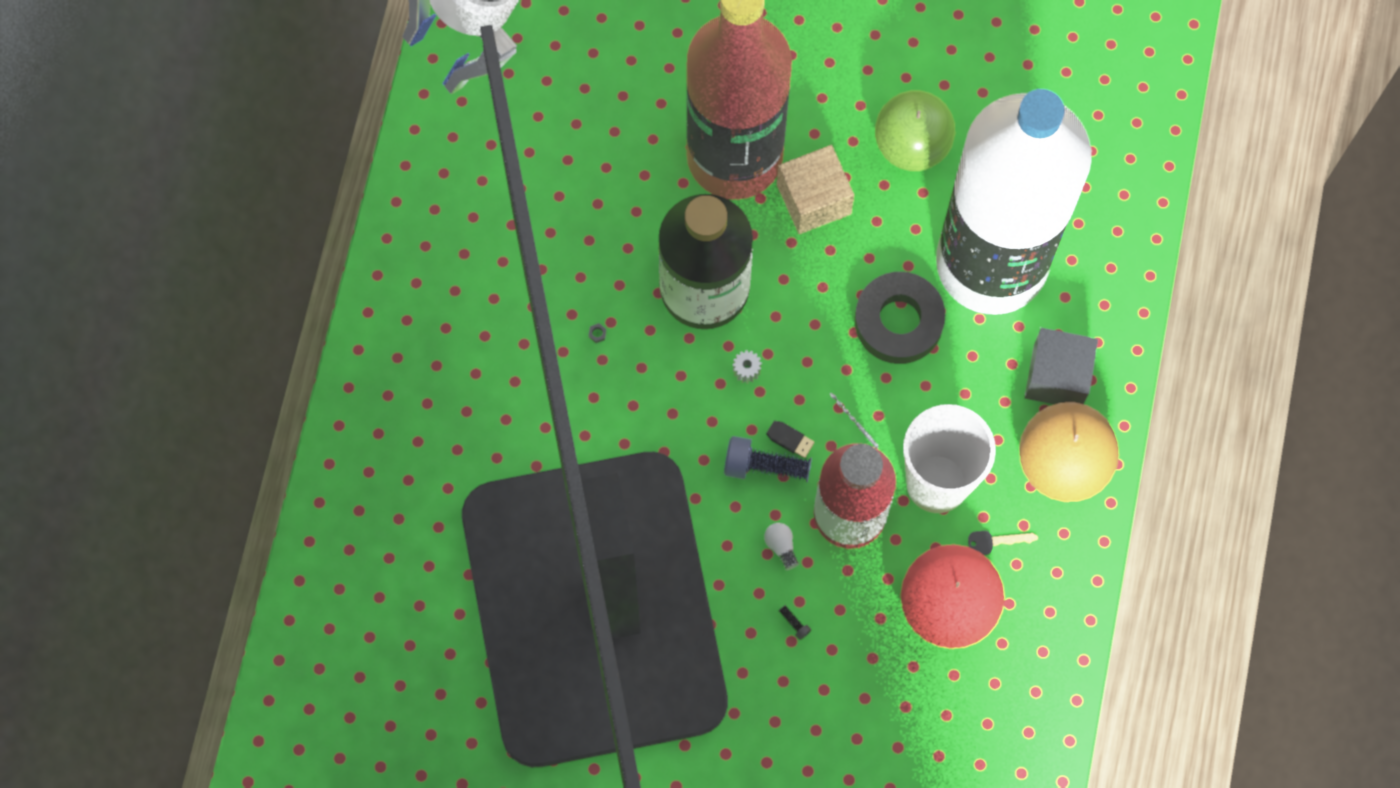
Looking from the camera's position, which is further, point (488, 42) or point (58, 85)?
point (58, 85)

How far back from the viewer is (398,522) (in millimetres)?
2078

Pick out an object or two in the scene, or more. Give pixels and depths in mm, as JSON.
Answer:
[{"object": "cup", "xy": [946, 456], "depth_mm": 2087}, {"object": "plug", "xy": [789, 438], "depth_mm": 2089}]

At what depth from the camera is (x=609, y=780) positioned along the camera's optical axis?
6.645ft

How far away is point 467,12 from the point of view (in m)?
1.854

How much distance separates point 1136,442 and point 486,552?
501 mm

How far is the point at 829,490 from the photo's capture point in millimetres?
1973

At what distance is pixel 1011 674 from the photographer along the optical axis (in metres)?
2.049

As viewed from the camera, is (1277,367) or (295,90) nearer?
(295,90)

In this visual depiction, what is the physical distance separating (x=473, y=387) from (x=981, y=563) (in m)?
0.413

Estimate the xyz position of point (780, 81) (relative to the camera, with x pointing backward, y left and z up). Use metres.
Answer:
(-1.971, -0.058, 0.224)

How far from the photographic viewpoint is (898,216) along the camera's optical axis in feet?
7.048

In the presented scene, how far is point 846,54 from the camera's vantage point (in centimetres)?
218.6

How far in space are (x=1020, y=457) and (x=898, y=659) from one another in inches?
6.94

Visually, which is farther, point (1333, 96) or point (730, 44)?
point (1333, 96)

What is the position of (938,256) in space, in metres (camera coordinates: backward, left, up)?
(-2.120, -0.184, 0.106)

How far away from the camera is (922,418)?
1.998 m

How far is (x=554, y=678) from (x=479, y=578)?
0.095 metres
